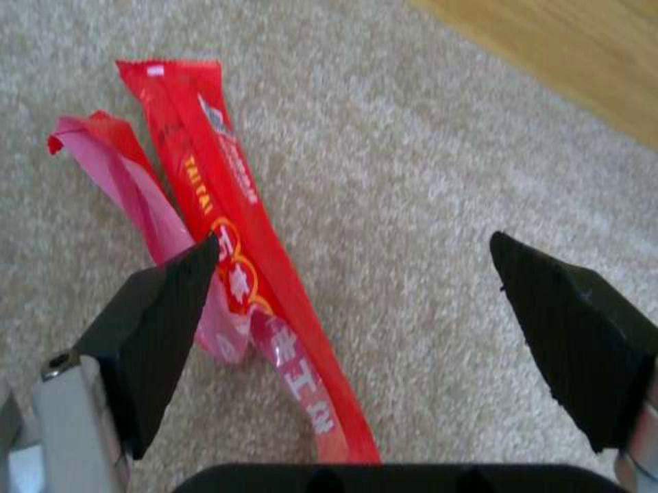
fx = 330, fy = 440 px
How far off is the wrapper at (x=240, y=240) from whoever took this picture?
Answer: ~14.6 cm
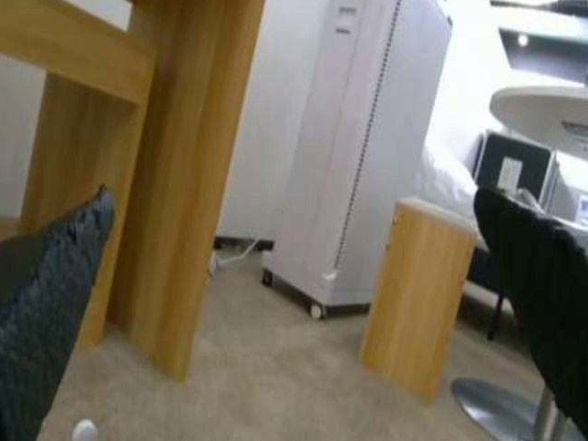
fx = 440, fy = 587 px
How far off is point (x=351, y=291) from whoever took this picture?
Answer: ~168.2 cm
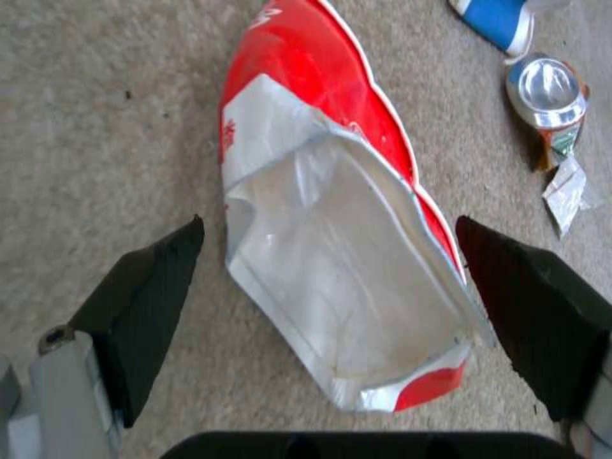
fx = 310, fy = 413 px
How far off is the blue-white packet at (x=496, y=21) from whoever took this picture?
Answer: ~30.1 cm
